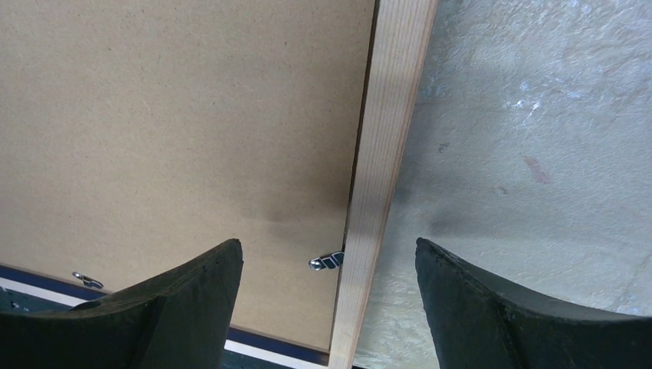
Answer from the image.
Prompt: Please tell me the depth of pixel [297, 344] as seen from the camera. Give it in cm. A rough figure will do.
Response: 24 cm

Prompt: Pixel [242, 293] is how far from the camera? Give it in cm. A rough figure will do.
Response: 22 cm

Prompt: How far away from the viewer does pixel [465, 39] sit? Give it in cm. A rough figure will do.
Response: 11 cm

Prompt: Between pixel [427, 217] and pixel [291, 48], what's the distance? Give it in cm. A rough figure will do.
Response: 9 cm

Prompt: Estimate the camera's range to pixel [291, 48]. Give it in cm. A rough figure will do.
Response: 12 cm

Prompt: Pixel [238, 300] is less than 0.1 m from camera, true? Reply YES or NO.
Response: NO

